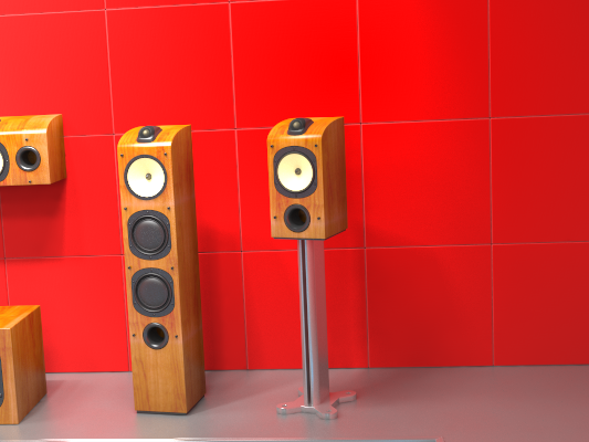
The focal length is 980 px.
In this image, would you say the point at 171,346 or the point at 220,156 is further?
the point at 220,156

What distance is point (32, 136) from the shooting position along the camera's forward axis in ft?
12.2

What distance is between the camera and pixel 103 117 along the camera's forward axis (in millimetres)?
3941

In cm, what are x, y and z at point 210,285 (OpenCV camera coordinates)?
(-35, 27, 402)

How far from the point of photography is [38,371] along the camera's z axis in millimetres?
3747

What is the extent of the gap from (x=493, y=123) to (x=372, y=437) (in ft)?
4.42

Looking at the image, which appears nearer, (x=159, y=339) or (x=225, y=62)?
(x=159, y=339)

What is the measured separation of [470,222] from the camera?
393 cm

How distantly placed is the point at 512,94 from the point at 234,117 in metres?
1.09

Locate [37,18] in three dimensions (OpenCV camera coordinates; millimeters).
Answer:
(-1037, -817, 3891)

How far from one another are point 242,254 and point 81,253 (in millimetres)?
674

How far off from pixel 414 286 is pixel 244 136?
0.91 m

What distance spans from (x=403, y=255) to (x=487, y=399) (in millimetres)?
669

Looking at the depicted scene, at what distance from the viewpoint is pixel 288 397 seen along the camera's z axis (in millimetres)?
3716

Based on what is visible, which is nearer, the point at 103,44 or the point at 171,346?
the point at 171,346

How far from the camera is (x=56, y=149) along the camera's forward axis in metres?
3.86

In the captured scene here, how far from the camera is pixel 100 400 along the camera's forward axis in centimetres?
375

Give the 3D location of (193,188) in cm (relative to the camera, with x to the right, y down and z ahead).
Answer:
(-37, -12, 363)

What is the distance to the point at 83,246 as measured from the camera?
403cm

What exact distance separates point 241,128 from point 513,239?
116cm

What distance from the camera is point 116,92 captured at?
154 inches
